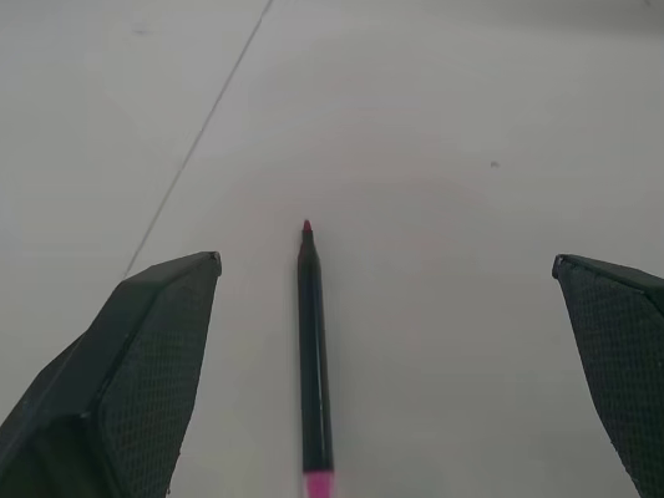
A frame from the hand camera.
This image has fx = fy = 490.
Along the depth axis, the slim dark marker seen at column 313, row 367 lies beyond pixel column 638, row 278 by 4.5 inches.
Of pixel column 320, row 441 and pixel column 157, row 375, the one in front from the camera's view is pixel column 157, row 375.
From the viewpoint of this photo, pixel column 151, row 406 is 2.7 inches away.
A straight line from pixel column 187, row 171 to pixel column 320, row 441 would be 6.9 inches long.
